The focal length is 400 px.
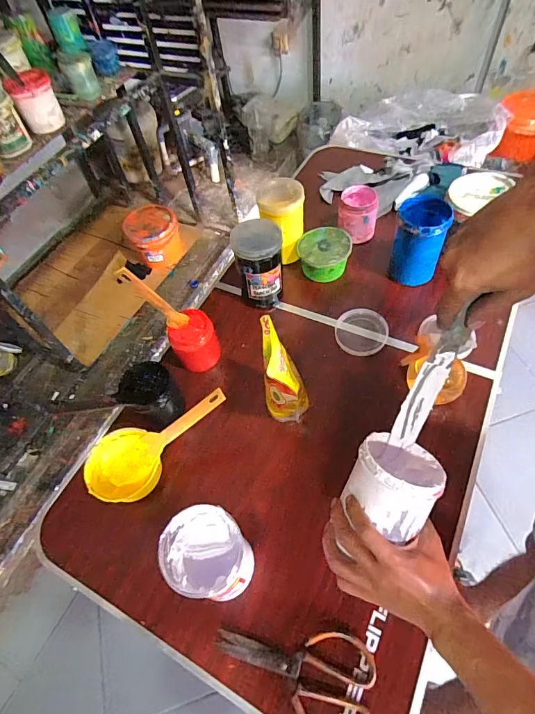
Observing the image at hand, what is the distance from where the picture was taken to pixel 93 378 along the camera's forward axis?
1.490 meters

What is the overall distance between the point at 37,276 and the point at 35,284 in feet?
0.183

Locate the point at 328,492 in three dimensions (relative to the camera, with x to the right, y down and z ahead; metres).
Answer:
(0.099, 0.221, 0.649)

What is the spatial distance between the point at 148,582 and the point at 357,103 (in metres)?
2.214

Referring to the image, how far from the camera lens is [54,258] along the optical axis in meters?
1.862

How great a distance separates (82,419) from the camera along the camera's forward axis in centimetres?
140.4

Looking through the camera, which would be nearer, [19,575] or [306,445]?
[306,445]

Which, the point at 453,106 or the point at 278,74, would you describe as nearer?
the point at 453,106

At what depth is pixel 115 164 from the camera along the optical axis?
1.789 metres

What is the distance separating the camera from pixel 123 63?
1.364 meters

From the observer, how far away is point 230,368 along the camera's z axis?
78.1cm

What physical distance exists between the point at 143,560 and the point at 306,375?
1.315ft

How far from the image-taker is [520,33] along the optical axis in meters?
1.437

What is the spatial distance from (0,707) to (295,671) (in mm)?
1104

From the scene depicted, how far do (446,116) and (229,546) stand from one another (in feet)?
5.592

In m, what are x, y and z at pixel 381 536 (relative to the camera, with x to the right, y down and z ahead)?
(0.123, 0.194, 0.432)

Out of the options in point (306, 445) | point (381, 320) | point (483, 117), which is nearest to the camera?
point (306, 445)

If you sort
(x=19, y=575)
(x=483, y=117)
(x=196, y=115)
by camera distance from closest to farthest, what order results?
1. (x=19, y=575)
2. (x=483, y=117)
3. (x=196, y=115)

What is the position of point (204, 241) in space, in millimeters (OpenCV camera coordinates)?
(-295, -541, 1854)

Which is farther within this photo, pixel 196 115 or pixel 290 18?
pixel 196 115

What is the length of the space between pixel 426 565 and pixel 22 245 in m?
2.069

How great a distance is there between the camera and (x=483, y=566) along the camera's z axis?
3.760 feet

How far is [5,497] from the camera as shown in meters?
1.238
